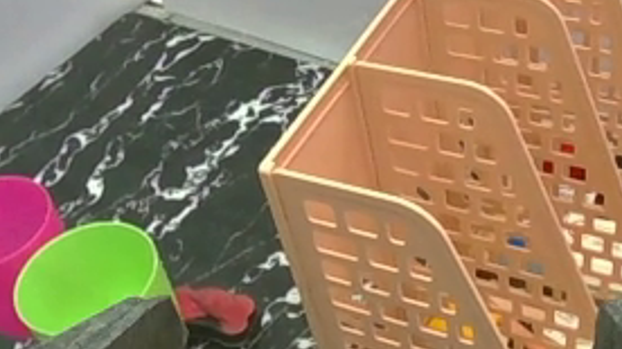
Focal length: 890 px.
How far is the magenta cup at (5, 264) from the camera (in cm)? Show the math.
Actual size ~ 10.1 cm
Opposite edges: (4, 334), (8, 176)
Apparent size = sqrt((8 - 4)**2 + (334 - 176)**2) = 158 px
Distance from the camera = focal length * actual size / apparent size = 890 * 10.1 / 158 = 56.9 cm
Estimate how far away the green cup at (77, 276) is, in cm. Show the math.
Actual size ~ 8.3 cm
Opposite edges: (14, 298), (157, 250)
Apparent size = sqrt((157 - 14)**2 + (298 - 250)**2) = 151 px
Distance from the camera = focal length * actual size / apparent size = 890 * 8.3 / 151 = 48.9 cm
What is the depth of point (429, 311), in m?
0.41
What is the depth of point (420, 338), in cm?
44.1
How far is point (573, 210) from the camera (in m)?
0.56
